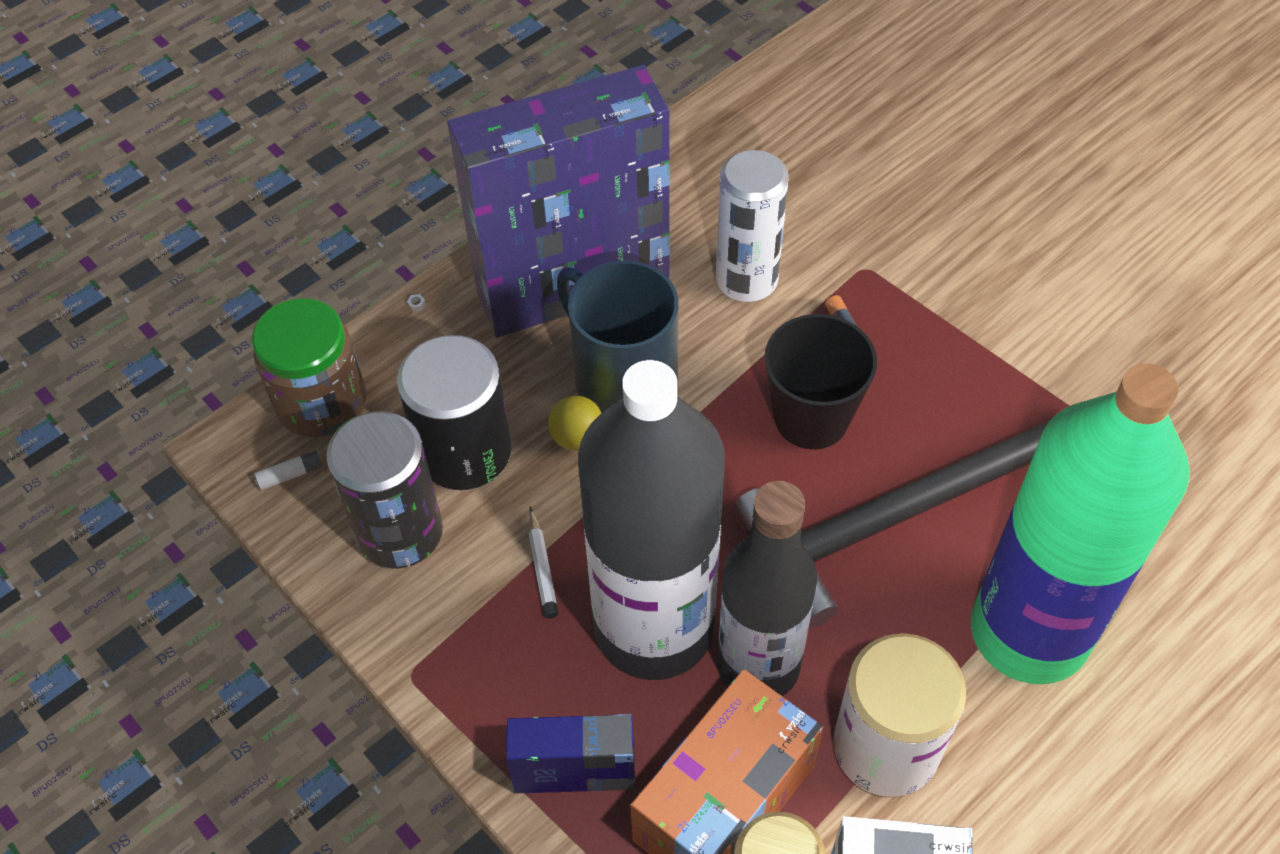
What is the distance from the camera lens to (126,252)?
90.98 inches

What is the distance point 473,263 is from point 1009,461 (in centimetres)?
45.5

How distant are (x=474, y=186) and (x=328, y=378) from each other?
0.606ft

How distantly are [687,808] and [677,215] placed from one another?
0.561 meters

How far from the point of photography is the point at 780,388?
1.082 m

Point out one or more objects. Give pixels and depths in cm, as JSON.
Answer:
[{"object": "bottle", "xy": [652, 525], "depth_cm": 85.4}, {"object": "box", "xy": [562, 190], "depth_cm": 109.6}]

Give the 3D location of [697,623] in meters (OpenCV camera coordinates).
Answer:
(0.039, 0.134, 0.993)

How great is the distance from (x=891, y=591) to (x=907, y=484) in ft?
0.274

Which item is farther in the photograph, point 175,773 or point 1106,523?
point 175,773

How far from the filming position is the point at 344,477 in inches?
39.34

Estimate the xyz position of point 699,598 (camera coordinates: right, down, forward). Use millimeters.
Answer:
(39, 113, 962)

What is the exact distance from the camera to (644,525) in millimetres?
854

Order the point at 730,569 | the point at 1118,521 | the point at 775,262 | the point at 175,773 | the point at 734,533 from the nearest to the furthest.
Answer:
the point at 1118,521
the point at 730,569
the point at 734,533
the point at 775,262
the point at 175,773

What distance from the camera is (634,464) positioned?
83.3cm

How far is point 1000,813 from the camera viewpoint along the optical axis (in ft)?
3.244

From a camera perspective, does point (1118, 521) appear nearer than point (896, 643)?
Yes

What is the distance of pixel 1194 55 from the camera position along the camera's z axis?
138.0 centimetres

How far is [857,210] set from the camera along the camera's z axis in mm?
1282
